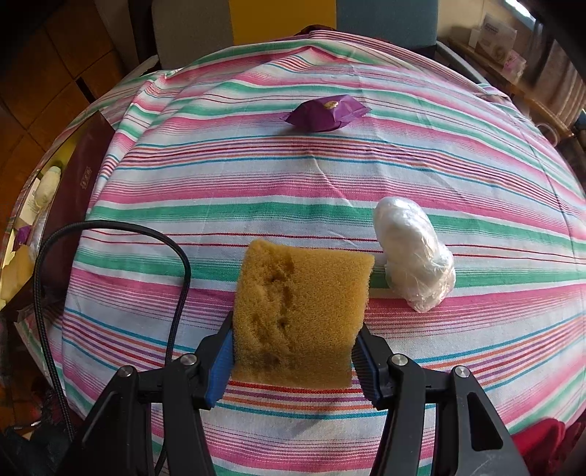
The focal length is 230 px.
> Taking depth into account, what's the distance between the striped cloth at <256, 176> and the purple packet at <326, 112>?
Measured point to point, the striped cloth at <256, 176> and the purple packet at <326, 112> are 7.6 cm apart.
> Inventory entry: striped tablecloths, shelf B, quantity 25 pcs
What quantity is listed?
25 pcs
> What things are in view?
Golden-brown block, white plastic bundle, purple item, striped cloth, box, black cable, gripper
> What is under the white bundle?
The striped cloth
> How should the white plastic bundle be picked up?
Pinch it gently around the middle so the thin plastic doesn't tear.
